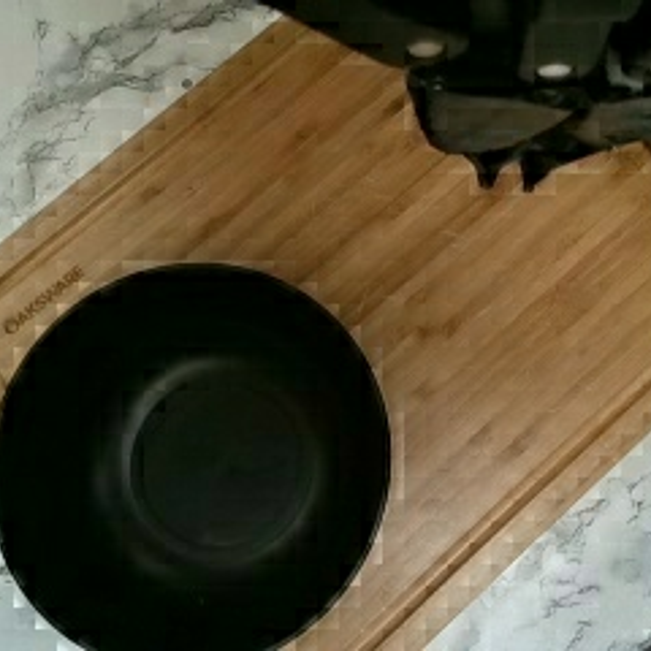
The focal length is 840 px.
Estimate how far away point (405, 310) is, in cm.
42.6
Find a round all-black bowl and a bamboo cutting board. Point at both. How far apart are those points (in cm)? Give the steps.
Round all-black bowl: pixel (188, 459), depth ≈ 41.3 cm
Bamboo cutting board: pixel (533, 313), depth ≈ 42.2 cm
Gap across the image ≈ 18.6 cm
Depth gap = 42.2 - 41.3 = 0.9 cm
Distance = sqrt(gap across the image^2 + depth gap^2) = sqrt(18.6^2 + 0.9^2) = 18.6 cm
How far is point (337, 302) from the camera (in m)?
0.429
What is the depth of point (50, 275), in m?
0.438
